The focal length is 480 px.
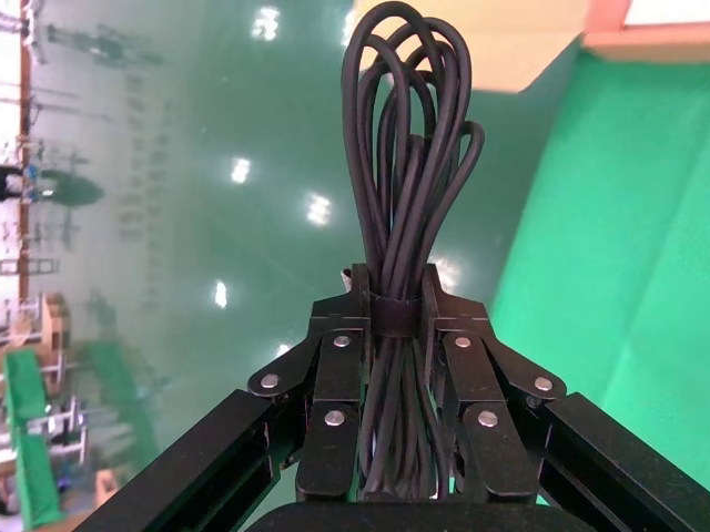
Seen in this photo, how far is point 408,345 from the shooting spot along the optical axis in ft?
0.500

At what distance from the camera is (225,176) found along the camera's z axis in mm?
800

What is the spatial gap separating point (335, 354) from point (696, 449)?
1.068ft

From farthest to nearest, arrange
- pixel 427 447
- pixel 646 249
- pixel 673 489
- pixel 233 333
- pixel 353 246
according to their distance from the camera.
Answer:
1. pixel 233 333
2. pixel 353 246
3. pixel 646 249
4. pixel 427 447
5. pixel 673 489

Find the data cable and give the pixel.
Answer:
(406, 155)

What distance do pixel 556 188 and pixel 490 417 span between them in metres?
0.328

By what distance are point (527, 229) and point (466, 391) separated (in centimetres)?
32.7

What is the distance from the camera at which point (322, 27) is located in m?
0.583

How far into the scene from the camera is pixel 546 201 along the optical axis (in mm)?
385

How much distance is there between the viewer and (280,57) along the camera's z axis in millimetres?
655

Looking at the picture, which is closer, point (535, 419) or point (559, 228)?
point (535, 419)

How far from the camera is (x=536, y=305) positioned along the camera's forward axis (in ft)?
1.304

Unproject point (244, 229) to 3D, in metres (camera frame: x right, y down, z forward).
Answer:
(-0.172, -0.056, 0.762)

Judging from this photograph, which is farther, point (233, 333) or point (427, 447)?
point (233, 333)

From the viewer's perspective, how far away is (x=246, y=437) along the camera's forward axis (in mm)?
95

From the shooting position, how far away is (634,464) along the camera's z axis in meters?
0.084

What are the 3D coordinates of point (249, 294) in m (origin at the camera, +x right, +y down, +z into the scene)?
(-0.167, 0.045, 0.769)

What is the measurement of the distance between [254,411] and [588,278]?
332 mm
